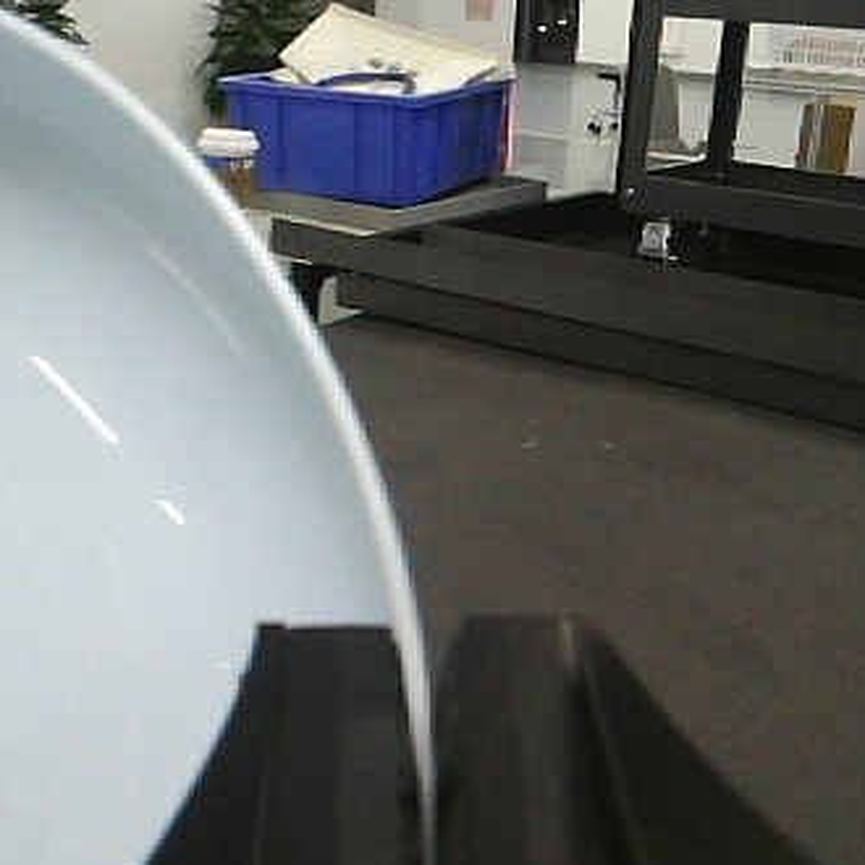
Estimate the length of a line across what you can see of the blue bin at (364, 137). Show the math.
Real size: about 15.3 cm
Opposite edges: (363, 199), (365, 92)
Size in the image = sqrt((365 - 363)^2 + (199 - 92)^2) = 107 px
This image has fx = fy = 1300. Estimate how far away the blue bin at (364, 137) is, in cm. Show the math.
Distance = focal length * real size / size in the image = 1300 * 15.3 / 107 = 185.9 cm
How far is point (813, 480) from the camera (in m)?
0.947
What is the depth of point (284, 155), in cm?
191.1
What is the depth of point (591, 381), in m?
1.145
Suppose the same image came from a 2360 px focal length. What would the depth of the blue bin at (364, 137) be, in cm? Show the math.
Distance = focal length * real size / size in the image = 2360 * 15.3 / 107 = 337.5 cm
